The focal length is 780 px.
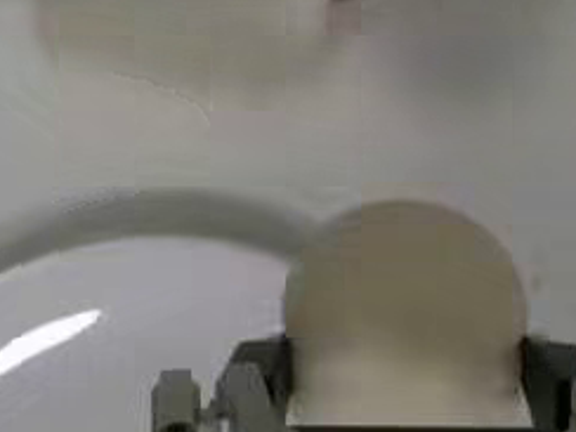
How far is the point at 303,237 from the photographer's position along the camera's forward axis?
1.484 feet

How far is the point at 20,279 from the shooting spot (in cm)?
41.4

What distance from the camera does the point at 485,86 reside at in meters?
0.48

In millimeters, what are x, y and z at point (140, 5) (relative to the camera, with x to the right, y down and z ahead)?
(-83, -120, 445)

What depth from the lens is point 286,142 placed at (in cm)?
45.6

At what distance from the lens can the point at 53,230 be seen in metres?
0.43

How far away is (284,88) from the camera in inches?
18.03

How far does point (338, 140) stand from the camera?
461 mm

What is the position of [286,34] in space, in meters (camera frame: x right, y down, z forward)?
(0.000, -0.109, 0.460)

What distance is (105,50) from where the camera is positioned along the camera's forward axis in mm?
443

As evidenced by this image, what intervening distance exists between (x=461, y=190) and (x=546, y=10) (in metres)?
0.14

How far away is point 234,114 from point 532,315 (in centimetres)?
22.0

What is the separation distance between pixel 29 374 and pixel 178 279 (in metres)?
0.09

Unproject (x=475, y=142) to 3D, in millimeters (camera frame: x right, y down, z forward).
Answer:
(118, -46, 475)

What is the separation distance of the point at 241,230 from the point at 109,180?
0.08 m

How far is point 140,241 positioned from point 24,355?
0.08m

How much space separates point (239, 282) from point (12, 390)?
0.13 meters

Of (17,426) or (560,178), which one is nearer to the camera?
(17,426)

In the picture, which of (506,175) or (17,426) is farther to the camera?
(506,175)

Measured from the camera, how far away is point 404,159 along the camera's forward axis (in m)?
0.47
